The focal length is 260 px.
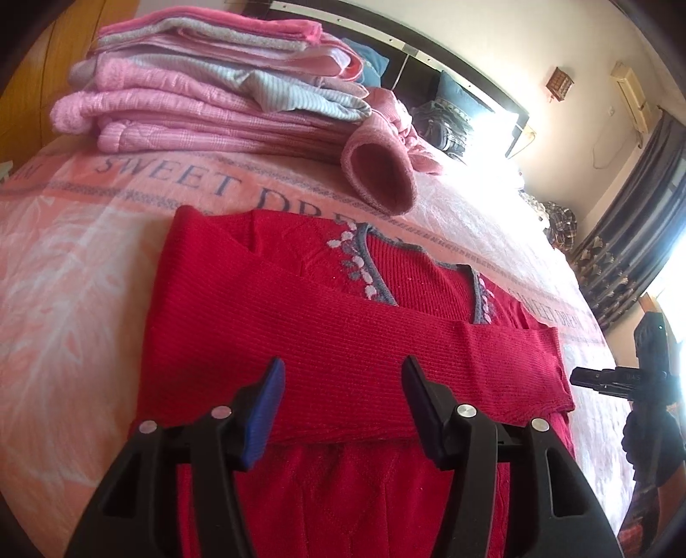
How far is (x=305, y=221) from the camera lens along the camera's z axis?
0.769ft

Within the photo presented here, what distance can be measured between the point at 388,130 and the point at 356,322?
262mm

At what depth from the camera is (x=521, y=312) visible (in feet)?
1.01

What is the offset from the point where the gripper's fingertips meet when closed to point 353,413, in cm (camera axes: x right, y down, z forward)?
(0.6, 3.4, 0.5)

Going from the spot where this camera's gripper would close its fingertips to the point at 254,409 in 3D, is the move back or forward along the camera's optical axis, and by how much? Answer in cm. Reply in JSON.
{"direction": "back", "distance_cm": 5.3}

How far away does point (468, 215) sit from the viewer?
50.1 centimetres

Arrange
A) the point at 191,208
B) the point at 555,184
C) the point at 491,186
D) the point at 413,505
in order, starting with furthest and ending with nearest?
the point at 555,184
the point at 491,186
the point at 191,208
the point at 413,505

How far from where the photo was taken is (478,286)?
0.957 ft

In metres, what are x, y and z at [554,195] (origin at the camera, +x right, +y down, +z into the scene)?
(1.918, -0.867, 1.689)

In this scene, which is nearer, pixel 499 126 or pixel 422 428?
pixel 422 428

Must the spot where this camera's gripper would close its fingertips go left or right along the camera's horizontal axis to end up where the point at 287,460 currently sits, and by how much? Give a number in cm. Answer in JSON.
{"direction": "left", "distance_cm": 2.8}

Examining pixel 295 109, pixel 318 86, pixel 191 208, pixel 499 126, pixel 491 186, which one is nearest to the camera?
pixel 191 208

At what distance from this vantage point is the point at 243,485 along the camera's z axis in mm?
93

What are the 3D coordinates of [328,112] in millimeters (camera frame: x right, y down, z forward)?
(-17, -219, 268)

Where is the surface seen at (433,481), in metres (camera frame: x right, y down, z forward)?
(0.058, 0.121, 0.128)

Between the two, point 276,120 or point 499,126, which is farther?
point 499,126

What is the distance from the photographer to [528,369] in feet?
0.75

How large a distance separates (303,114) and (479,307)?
31.3 cm

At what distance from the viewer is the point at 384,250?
10.28 inches

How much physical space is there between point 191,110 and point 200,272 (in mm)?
216

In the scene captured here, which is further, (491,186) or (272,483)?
(491,186)

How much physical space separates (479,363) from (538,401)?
0.10 m

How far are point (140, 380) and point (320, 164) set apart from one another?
343 mm

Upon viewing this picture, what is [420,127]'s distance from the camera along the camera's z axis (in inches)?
39.12

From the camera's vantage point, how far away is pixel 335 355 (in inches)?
6.26

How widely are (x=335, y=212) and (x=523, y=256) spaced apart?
0.51m

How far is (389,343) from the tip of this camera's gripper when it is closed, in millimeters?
61
